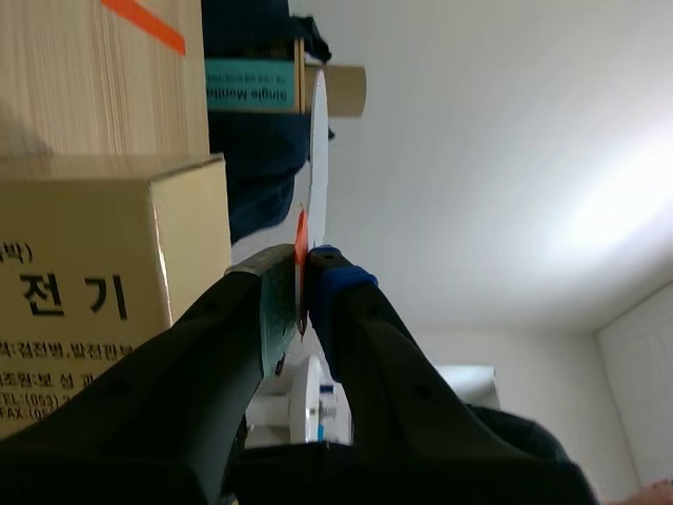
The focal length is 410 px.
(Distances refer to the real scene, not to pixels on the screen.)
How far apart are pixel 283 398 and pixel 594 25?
2.276 metres

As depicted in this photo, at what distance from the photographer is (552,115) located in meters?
1.170

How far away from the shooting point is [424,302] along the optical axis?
235.3cm

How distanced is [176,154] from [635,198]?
1593 mm

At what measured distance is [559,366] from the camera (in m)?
2.587

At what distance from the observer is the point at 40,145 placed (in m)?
0.245

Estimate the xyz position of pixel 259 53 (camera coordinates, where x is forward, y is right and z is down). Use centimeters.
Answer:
(56.7, -11.7, -27.3)

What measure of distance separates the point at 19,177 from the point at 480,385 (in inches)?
116.14

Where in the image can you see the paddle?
(318,137)

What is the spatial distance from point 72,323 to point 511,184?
4.804 ft

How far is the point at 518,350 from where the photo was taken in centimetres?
265.2

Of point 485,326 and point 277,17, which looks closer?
point 277,17

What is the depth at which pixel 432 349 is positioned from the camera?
2719 millimetres

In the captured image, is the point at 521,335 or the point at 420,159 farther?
the point at 521,335

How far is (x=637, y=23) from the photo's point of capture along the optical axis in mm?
951

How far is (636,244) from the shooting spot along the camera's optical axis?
5.568 ft

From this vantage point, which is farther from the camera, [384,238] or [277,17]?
[384,238]

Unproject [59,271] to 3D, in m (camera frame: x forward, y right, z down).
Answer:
(0.169, -0.118, 0.009)
